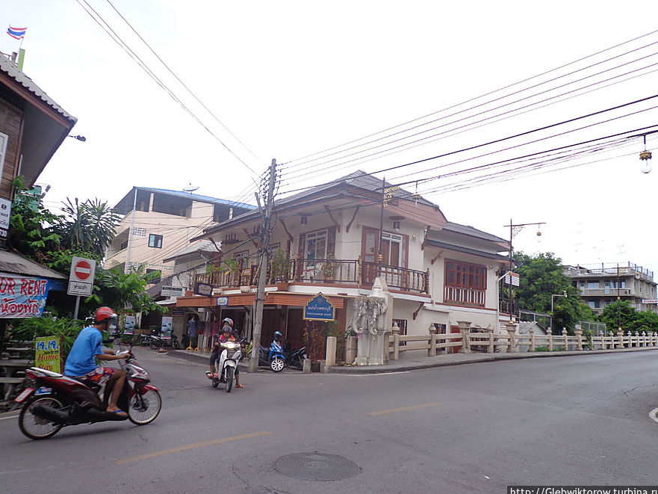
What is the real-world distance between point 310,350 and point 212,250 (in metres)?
13.8

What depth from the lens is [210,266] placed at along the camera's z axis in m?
28.2

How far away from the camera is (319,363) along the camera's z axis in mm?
16720

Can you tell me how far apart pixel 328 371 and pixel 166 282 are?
81.3ft

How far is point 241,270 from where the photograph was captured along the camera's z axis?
2308 cm

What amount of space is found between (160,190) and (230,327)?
114ft

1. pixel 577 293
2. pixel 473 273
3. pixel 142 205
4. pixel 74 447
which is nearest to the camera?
pixel 74 447

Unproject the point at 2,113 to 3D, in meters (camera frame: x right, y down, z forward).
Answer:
(-7.84, -3.19, 11.20)

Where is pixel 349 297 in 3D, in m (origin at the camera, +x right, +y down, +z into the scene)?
(0.83, 2.02, 18.43)

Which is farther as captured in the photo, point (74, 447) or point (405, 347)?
point (405, 347)

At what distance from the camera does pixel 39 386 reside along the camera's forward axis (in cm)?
616

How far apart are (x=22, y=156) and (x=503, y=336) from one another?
21.6 meters

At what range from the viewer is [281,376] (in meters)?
14.7

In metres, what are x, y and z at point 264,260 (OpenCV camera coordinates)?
(-2.36, 0.49, 17.07)

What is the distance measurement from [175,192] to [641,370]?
131ft

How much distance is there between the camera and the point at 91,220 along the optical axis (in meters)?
13.2

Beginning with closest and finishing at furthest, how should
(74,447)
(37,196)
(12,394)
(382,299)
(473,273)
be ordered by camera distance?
1. (74,447)
2. (12,394)
3. (37,196)
4. (382,299)
5. (473,273)

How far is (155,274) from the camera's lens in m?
13.2

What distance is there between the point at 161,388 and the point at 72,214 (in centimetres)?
563

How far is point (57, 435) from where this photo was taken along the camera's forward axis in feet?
21.0

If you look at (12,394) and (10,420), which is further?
(12,394)

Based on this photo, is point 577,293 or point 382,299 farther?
point 577,293

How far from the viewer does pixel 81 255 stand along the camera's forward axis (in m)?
11.9
